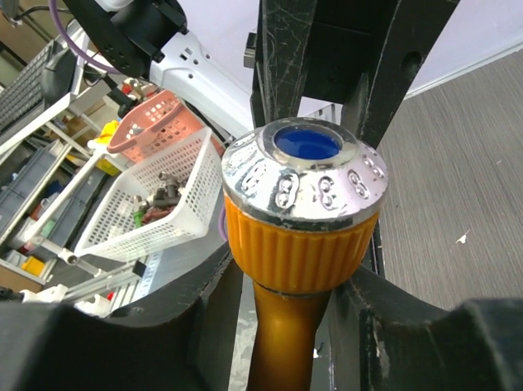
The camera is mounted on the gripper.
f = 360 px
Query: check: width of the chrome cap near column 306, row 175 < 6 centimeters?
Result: yes
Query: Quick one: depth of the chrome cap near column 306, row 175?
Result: 3.4 inches
